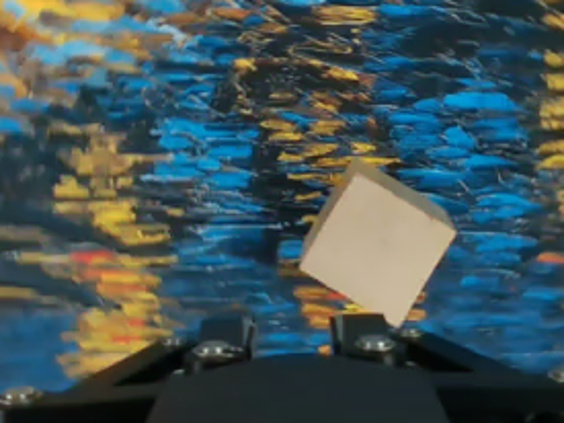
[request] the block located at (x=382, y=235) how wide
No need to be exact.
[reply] I'd put it at 6 centimeters.
